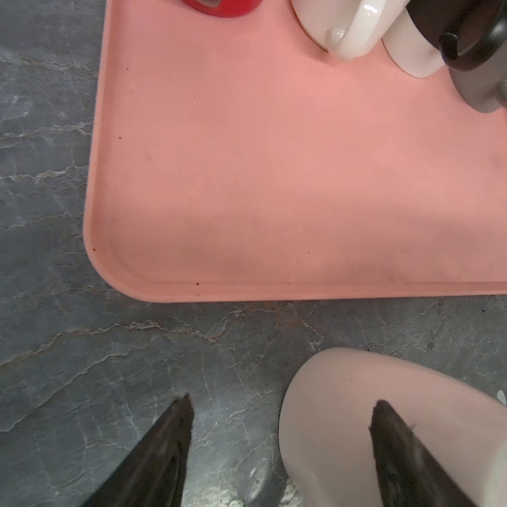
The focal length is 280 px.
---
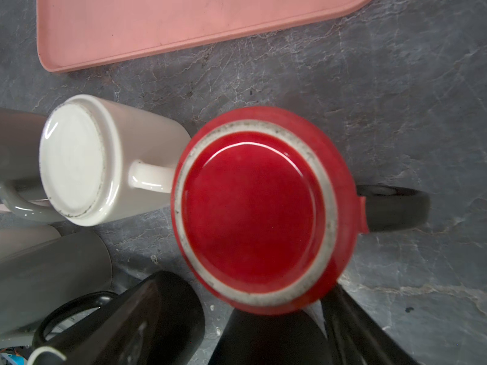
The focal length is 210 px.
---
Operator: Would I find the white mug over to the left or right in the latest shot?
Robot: Left.
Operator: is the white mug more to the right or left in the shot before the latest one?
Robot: Right.
